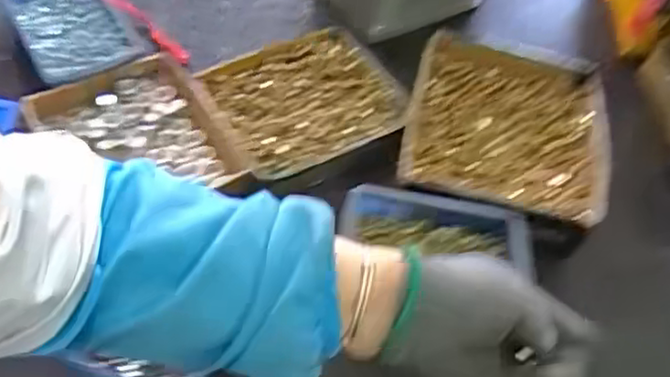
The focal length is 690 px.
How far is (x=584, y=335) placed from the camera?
0.471m

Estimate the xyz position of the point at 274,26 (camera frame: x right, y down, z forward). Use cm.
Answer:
(-6.7, -17.8, 75.3)

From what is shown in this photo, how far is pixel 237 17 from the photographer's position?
0.756 meters

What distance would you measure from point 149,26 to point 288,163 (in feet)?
0.800

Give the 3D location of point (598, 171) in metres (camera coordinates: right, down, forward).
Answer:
(0.237, -0.016, 0.644)

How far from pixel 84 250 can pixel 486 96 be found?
471mm

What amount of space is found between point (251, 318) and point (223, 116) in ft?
0.927

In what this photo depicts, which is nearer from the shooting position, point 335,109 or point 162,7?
point 335,109

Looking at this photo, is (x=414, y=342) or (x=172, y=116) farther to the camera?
(x=172, y=116)

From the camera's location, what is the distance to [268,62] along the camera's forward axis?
0.667 metres

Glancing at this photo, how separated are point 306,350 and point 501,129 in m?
0.377

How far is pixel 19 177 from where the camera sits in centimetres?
29.8

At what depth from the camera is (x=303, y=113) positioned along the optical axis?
637mm

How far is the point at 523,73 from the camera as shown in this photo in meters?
0.712

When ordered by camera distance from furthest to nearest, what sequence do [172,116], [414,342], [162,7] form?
1. [162,7]
2. [172,116]
3. [414,342]

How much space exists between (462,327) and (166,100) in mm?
358

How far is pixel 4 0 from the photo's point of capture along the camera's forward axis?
66.1 centimetres

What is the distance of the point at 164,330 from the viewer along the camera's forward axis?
38.0 centimetres

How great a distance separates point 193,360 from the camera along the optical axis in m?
0.400

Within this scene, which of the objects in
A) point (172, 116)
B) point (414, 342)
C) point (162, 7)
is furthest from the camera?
point (162, 7)

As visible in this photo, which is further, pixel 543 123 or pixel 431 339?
pixel 543 123

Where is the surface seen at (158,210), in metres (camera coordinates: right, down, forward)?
(-0.096, 0.011, 0.368)

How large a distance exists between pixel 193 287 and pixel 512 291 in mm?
194
